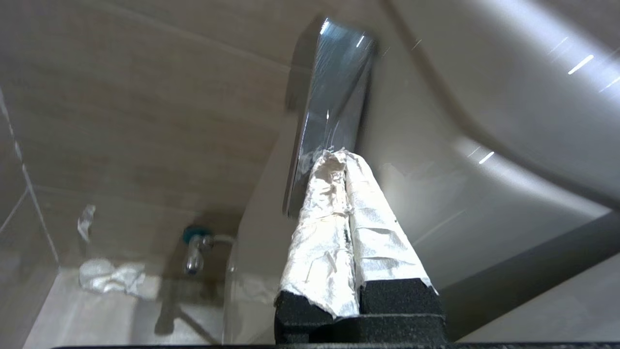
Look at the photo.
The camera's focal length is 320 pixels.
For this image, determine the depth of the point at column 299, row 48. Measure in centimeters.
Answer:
From the viewpoint of this photo, the point at column 299, row 48 is 41.8 cm away.
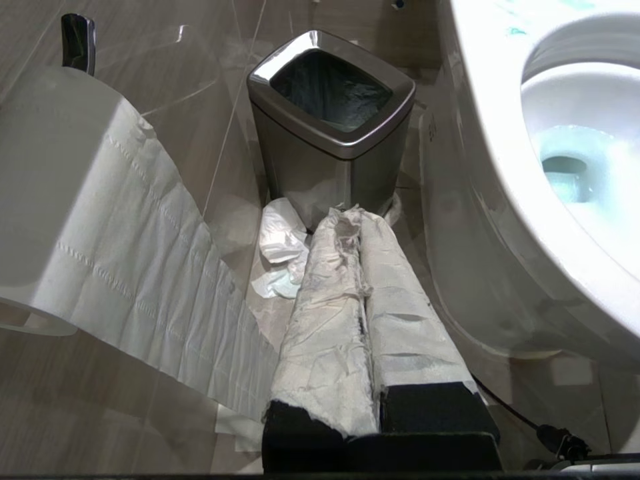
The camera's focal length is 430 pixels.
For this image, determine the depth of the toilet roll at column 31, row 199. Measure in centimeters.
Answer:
From the viewpoint of this photo, the toilet roll at column 31, row 199 is 16.2 cm away.
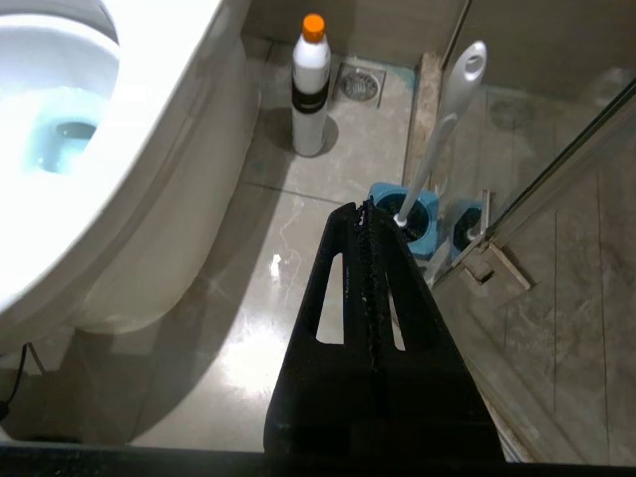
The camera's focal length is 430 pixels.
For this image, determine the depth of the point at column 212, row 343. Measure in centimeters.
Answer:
From the viewpoint of this photo, the point at column 212, row 343 is 66.6 cm away.
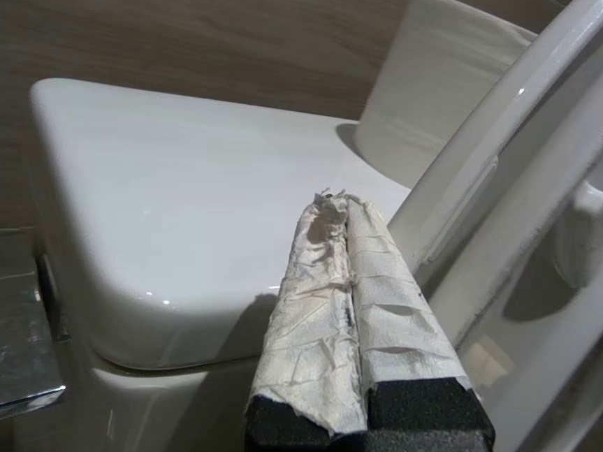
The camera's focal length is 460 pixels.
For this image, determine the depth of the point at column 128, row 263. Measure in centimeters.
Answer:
From the viewpoint of this photo, the point at column 128, row 263 is 14.7 cm away.
